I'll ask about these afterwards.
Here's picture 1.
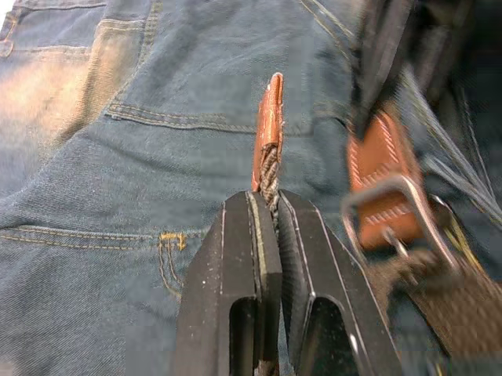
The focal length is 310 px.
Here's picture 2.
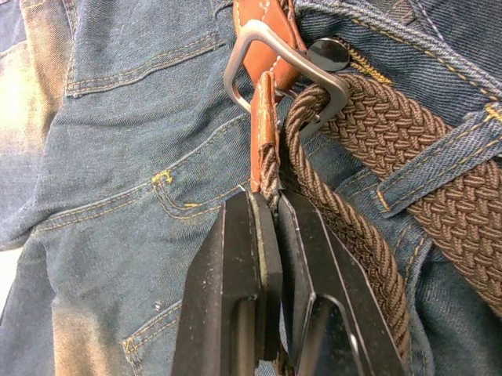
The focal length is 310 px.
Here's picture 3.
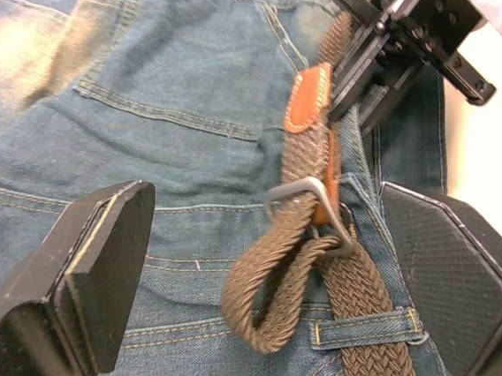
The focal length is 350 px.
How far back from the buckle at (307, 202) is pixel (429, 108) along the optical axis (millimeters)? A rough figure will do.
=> About 56 mm further away.
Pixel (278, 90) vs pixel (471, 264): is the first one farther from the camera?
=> yep
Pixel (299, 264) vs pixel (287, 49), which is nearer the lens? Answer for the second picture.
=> Pixel (299, 264) is nearer.
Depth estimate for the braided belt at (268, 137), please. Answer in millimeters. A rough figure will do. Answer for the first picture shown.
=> The camera is 92 mm from the braided belt at (268, 137).
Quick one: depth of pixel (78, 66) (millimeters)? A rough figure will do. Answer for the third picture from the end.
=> I'd estimate 287 mm.
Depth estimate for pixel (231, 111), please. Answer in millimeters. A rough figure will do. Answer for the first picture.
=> Roughly 212 mm.
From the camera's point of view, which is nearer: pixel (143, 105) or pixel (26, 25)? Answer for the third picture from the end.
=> Pretty sure it's pixel (143, 105).
